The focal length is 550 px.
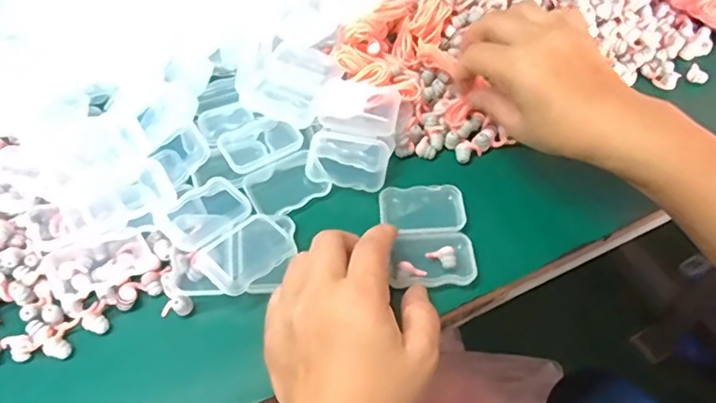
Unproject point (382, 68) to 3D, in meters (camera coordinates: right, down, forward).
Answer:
(0.018, -0.096, 0.400)

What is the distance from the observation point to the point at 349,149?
382 mm

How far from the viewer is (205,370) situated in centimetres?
31.5

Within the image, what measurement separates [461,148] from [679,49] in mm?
223

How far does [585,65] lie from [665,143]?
64 mm

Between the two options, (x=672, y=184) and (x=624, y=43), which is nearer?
(x=672, y=184)

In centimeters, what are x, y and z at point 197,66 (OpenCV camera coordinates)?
(-12.2, -10.3, 42.1)

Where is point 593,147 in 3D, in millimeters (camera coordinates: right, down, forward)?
(137, -32, 323)

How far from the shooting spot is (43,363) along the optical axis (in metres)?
0.31

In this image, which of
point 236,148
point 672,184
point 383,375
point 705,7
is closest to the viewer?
point 383,375

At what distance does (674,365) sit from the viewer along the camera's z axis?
3.563 feet

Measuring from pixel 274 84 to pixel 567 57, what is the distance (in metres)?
0.20

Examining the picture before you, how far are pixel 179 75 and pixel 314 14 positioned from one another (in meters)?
0.11

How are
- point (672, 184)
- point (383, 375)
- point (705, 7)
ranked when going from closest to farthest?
1. point (383, 375)
2. point (672, 184)
3. point (705, 7)

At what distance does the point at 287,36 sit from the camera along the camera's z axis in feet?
1.42

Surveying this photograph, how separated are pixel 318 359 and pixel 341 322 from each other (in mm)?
22

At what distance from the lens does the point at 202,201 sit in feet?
1.25

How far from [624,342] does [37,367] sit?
111.2 centimetres

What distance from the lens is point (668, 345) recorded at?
1094 millimetres

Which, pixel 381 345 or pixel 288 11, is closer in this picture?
pixel 381 345

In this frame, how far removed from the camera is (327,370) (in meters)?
0.27

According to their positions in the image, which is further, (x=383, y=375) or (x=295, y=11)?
(x=295, y=11)

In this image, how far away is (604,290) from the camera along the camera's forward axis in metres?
1.14
